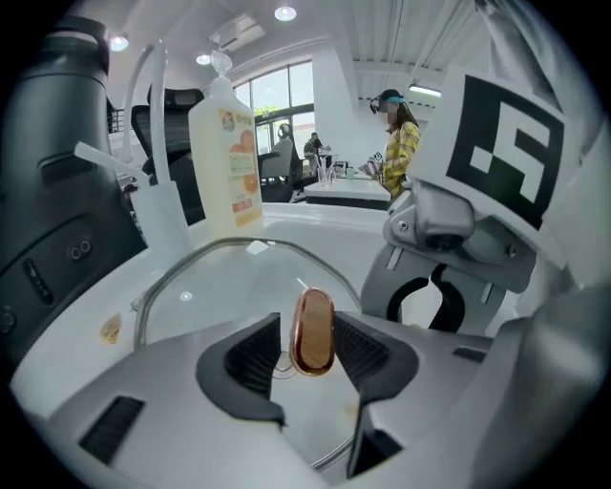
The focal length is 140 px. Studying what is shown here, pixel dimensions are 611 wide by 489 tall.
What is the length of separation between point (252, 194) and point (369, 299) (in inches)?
9.27

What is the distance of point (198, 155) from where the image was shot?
0.539 feet

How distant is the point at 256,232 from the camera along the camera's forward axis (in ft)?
0.87

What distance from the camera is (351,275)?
27.9 cm

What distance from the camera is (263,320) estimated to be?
9.2 centimetres

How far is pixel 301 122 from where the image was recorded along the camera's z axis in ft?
11.91

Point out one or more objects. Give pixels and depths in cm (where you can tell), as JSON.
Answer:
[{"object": "yellow shirt", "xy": [396, 144]}, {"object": "big black appliance", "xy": [57, 192]}, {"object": "pale yellow soap bottle", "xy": [227, 158], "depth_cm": 17.5}, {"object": "white pump spout", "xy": [158, 211]}]

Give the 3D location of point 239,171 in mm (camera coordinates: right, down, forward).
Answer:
(-103, -112, 199)

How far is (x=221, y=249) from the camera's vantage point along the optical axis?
20.2 cm

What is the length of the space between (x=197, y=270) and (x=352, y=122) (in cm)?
454.5

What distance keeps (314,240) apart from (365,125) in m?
4.37

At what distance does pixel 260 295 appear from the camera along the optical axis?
0.826 feet

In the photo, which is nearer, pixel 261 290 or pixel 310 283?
pixel 261 290

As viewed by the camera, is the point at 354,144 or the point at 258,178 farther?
the point at 354,144

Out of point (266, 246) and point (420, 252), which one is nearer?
point (420, 252)

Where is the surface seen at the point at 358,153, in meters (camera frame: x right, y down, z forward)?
(1.431, -2.428, 3.388)

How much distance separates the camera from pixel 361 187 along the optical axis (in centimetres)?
71.7
